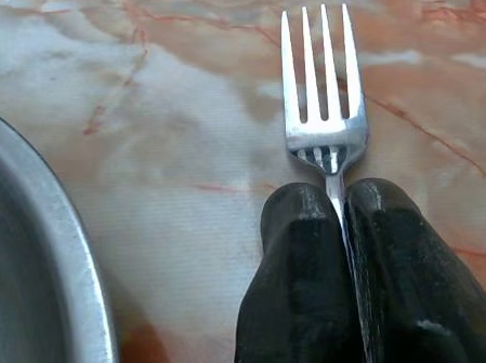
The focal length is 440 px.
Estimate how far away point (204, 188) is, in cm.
11.9
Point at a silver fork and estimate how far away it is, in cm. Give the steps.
Position in the image: (329, 143)
Edge pixels: (286, 132), (367, 127)
Apparent size = √((367 - 286)² + (132 - 127)²) = 81 px
Actual size ≈ 2.5 cm
Distance = focal length × actual size / apparent size = 440 × 2.5 / 81 = 13.6 cm
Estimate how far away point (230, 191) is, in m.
0.12
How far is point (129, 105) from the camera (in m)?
0.14
